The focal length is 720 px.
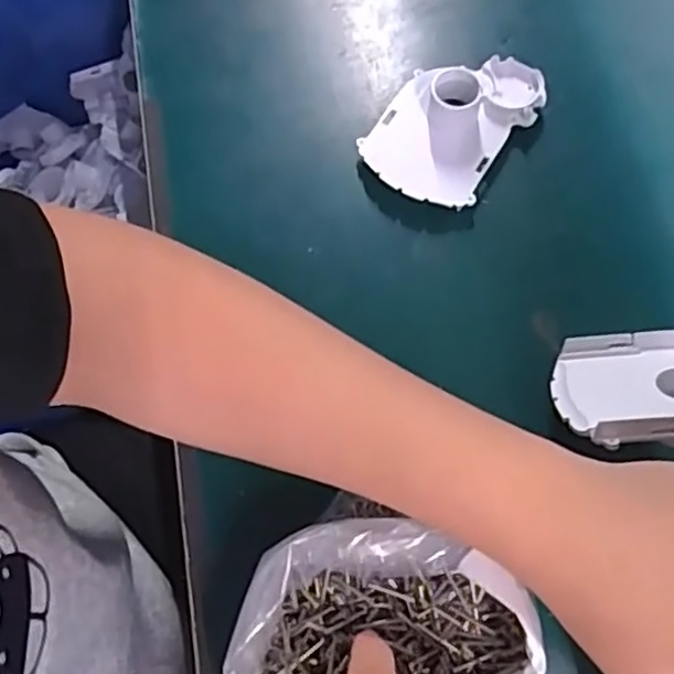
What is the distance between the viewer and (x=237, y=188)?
1.277 ft

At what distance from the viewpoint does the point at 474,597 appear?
0.284 meters

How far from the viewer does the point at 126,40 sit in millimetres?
707

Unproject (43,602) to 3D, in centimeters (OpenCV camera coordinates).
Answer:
(-10.3, 9.3, 26.1)

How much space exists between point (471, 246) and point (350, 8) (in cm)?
17.1

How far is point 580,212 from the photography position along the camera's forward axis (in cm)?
38.2

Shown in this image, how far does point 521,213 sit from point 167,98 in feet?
0.692

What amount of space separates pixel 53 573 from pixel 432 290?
0.688 ft

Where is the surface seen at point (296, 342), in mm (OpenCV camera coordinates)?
(-15, 2, 269)

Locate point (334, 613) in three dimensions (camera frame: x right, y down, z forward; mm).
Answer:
(-1, 106, 284)

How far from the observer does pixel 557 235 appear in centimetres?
37.7

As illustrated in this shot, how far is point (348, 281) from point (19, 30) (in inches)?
21.05

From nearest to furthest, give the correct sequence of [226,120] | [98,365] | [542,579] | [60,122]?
[542,579], [98,365], [226,120], [60,122]

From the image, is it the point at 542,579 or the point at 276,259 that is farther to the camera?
the point at 276,259

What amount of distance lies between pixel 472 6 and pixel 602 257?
0.570 feet

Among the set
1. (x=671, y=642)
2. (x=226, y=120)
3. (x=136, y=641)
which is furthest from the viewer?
(x=226, y=120)

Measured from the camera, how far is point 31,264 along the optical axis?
0.823ft

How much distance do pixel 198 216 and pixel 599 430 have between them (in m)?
0.227

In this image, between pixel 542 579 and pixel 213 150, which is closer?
pixel 542 579

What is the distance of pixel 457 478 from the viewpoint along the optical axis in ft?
0.826

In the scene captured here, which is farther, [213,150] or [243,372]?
[213,150]

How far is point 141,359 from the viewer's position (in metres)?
0.265

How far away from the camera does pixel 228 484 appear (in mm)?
339
